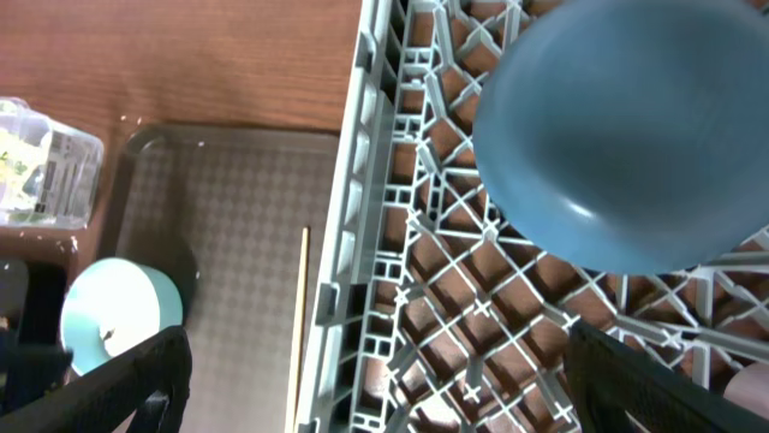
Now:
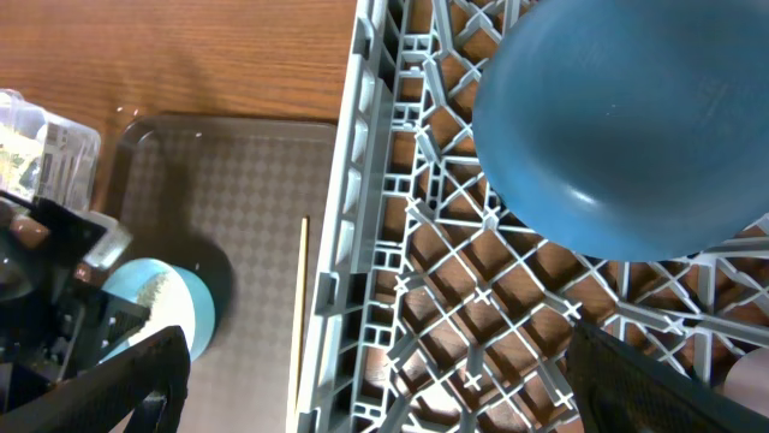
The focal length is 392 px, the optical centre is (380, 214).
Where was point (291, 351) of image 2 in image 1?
[290, 361]
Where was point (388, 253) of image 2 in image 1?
[388, 263]
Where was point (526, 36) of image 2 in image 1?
[527, 51]
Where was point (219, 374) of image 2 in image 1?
[217, 383]
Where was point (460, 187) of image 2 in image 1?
[460, 198]
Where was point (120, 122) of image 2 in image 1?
[124, 130]
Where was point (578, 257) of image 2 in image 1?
[577, 270]
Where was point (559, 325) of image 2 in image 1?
[558, 337]
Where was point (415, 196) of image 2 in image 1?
[415, 207]
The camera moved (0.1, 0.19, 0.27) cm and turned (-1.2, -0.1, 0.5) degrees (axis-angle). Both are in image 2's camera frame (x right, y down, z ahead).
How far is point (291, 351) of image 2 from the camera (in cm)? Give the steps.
Same point in image 1: (290, 361)
Lens distortion: small
Without the rotation = (290, 361) rotated by (1.2, 0.1, -0.5) degrees = (293, 352)
Parallax in x = 293 − 291 = 2 px, too small to triangulate
Depth by eye ≈ 37.1 cm
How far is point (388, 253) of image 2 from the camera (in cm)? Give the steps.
Same point in image 1: (388, 263)
Lens distortion: small
Without the rotation = (388, 263) rotated by (1.2, 0.1, -0.5) degrees = (389, 255)
Parallax in y = 255 − 253 = 2 px, too small to triangulate
Depth by eye ≈ 34.4 cm
